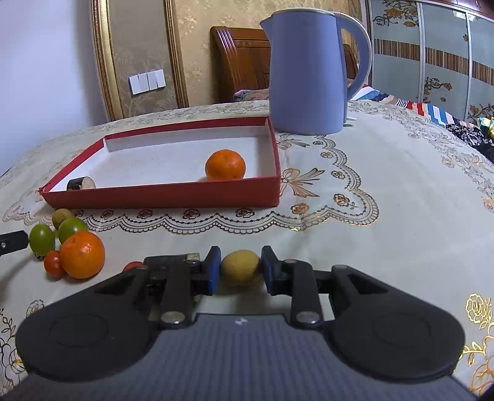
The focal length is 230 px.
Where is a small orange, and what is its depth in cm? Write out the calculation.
Pixel: (223, 164)
Endpoints: (205, 165), (244, 163)
Size in pixels = √((244 - 205)² + (165 - 163)²) = 39 px
Physical size ≈ 4.2 cm
Distance = focal length × physical size / size in pixels = 230 × 4.2 / 39 = 24.8 cm
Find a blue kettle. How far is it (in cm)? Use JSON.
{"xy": [309, 91], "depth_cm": 35.0}
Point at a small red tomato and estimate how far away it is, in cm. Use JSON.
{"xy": [52, 262], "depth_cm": 15.0}
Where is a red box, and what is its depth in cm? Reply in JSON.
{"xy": [150, 166], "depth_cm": 32.2}
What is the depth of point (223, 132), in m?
0.372
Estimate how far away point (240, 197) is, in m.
0.218
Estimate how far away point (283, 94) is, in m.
0.377
